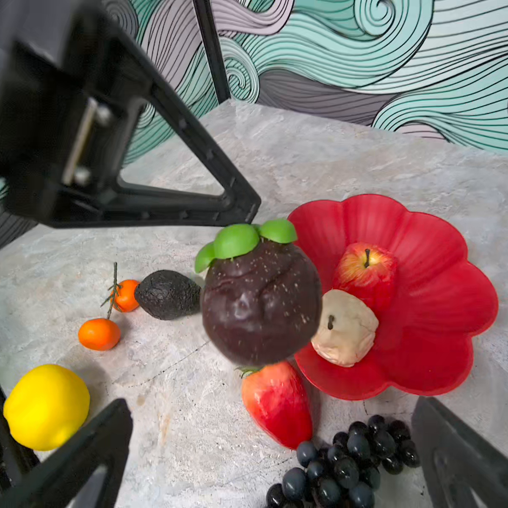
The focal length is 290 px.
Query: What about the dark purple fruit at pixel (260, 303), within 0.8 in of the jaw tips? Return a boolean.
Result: false
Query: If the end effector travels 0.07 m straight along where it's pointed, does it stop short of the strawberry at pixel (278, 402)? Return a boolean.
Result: true
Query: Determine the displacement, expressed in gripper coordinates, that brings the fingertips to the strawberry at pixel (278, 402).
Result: right 0.3 in, then down 5.4 in, then forward 4.1 in
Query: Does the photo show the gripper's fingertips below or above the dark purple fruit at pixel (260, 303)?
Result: below
